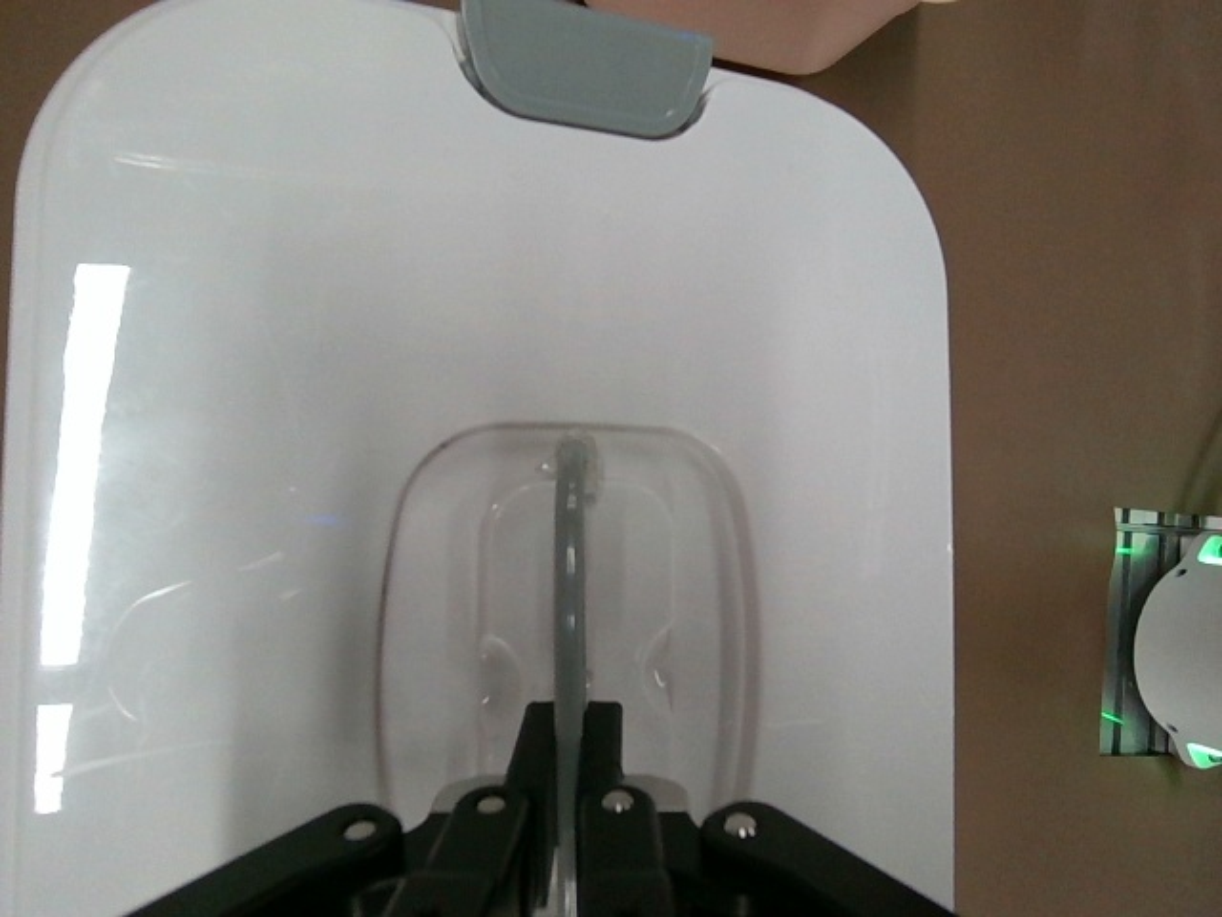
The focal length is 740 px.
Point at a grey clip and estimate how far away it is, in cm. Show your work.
Location: (554, 62)
Edges: (466, 46), (703, 87)
Size in pixels = √((703 - 466)² + (87 - 46)²) = 241 px
Actual size ≈ 6.7 cm
Distance = focal length · actual size / size in pixels = 740 · 6.7 / 241 = 20.6 cm
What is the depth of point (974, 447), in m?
0.54
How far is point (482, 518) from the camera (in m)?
0.20
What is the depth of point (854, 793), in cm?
21.1
